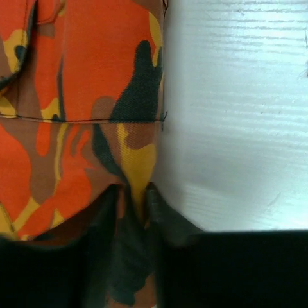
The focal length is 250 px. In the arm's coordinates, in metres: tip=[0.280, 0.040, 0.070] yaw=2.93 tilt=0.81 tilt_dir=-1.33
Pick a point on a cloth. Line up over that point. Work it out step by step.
Cloth: pixel (139, 174)
Going straight down, the gripper lands at: (132, 188)
Error right in the image ≈ 0.002 m
Error up in the image ≈ 0.008 m
Image right, in the arm's axes = (cos(yaw), sin(yaw)) = (cos(2.93), sin(2.93)) = (-0.978, 0.210)
Image up, in the arm's axes = (-sin(yaw), cos(yaw)) = (-0.210, -0.978)
Move = error right × image right + error up × image up = 0.002 × (-0.978, 0.210) + 0.008 × (-0.210, -0.978) = (-0.004, -0.007) m
Goal = tip + move = (0.280, 0.040) + (-0.004, -0.007) = (0.276, 0.033) m
Length of the move = √((-0.004)² + (-0.007)²) = 0.008 m
Lined up to begin with (within 0.02 m)? 0.008 < 0.02, so yes
